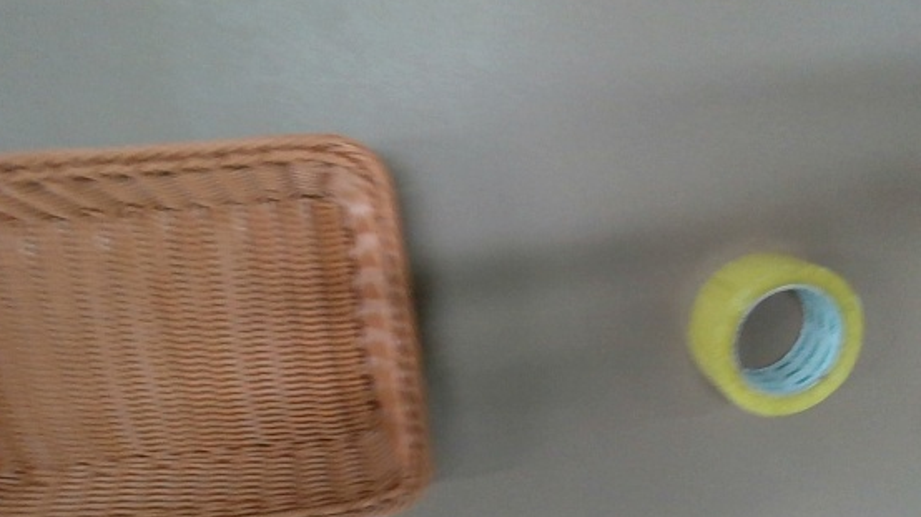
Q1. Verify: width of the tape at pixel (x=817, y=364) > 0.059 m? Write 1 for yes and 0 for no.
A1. 1

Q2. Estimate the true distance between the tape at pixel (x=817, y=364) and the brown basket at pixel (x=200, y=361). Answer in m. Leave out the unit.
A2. 0.437

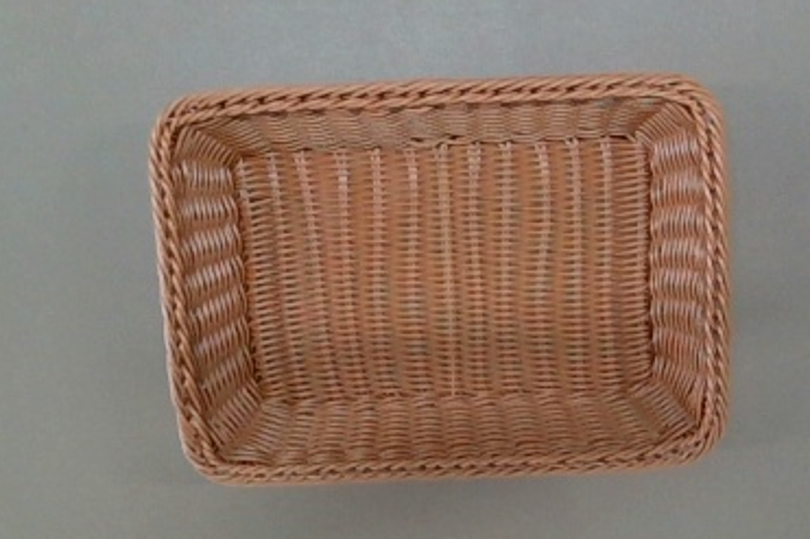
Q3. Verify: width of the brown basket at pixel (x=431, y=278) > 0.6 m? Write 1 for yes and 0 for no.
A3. 0

